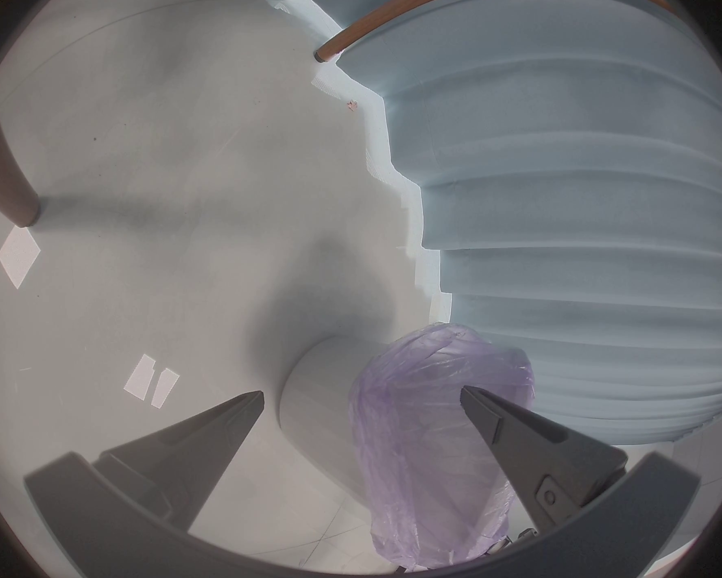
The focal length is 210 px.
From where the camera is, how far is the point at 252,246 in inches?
7.99

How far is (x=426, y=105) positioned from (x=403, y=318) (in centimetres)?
43.9

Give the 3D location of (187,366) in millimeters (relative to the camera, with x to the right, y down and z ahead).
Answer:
(-156, 70, 149)

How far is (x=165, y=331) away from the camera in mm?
135

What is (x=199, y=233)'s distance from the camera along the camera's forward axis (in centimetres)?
15.7

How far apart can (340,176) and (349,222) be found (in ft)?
0.239

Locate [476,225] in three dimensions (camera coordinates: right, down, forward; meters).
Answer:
(0.243, -0.132, 0.398)

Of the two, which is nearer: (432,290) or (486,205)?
(486,205)

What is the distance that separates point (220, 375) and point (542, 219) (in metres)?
0.561

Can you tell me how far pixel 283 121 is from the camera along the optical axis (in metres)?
0.208

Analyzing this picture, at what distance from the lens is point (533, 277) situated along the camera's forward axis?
431mm

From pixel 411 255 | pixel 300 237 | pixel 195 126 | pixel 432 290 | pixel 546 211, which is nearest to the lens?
pixel 195 126

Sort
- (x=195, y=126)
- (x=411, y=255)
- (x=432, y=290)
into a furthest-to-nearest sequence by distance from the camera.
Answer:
(x=432, y=290) → (x=411, y=255) → (x=195, y=126)

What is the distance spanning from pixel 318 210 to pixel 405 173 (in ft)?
0.778

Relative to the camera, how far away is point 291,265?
0.799 ft

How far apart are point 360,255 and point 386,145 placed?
24.2 centimetres

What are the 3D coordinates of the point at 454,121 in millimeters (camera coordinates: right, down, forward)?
(153, -273, 272)

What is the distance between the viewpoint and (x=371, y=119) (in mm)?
341

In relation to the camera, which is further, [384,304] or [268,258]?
[384,304]

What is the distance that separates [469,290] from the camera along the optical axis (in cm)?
53.7

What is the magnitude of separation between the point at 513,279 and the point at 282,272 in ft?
1.727

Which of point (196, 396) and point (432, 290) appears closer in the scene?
point (196, 396)

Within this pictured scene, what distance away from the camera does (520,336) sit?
22.25 inches
